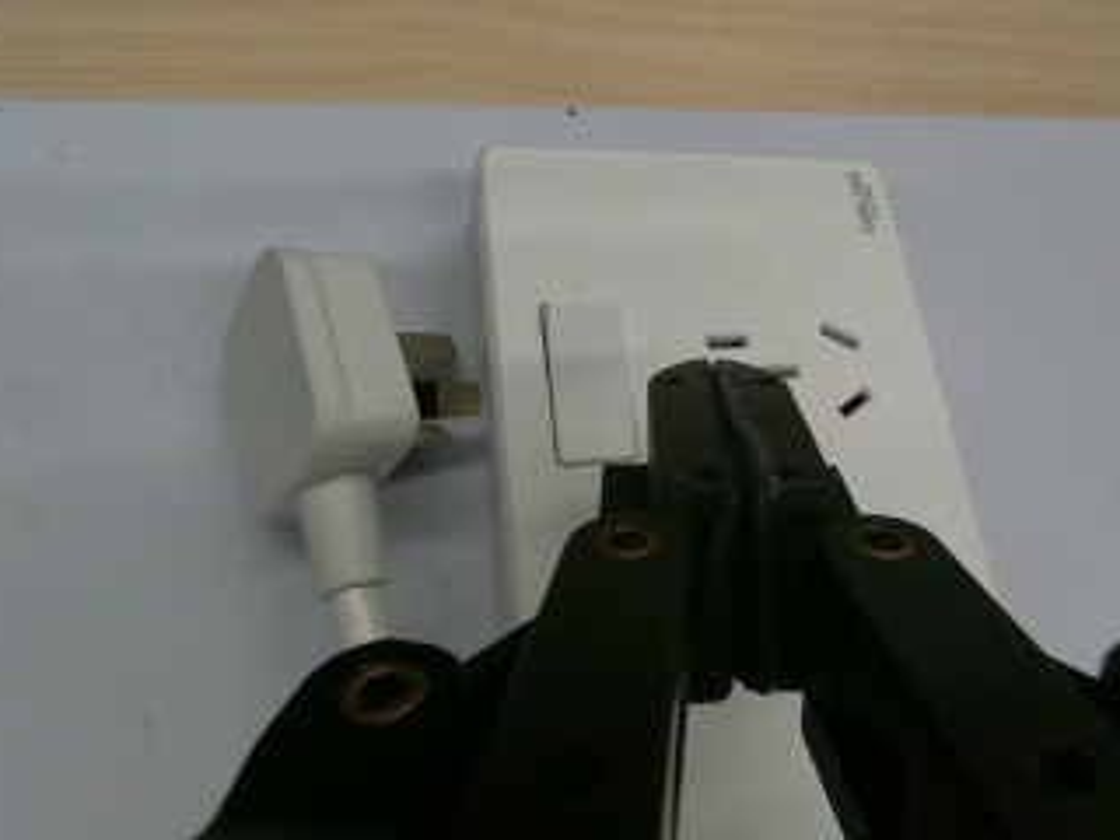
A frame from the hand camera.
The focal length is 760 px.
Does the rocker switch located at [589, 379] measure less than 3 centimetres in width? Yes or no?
yes
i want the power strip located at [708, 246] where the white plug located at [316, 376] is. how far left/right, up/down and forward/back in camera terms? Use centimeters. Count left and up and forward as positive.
5.8, -2.7, -4.0
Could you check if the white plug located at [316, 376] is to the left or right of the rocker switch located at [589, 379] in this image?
left
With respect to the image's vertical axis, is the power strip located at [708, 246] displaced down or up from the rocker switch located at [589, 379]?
up
